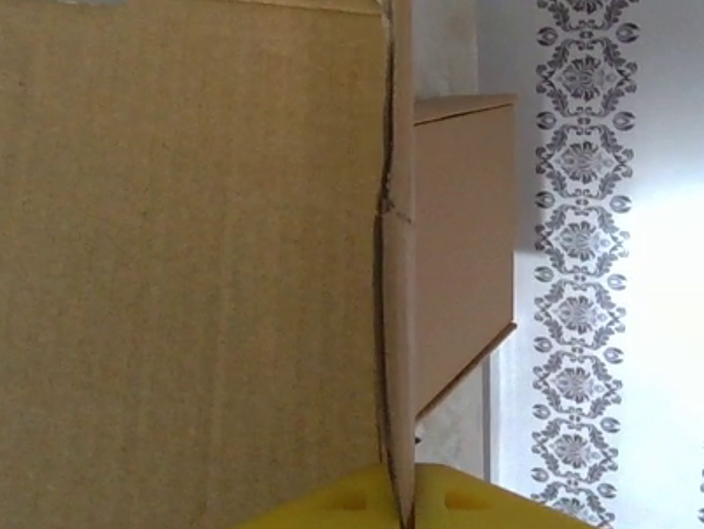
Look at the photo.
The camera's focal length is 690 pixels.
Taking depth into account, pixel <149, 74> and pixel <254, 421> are 71 mm apart.
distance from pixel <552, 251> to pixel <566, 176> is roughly 60 mm
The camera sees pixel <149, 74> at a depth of 139 mm.
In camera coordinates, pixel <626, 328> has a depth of 509 mm.
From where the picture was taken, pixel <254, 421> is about 131 mm away.
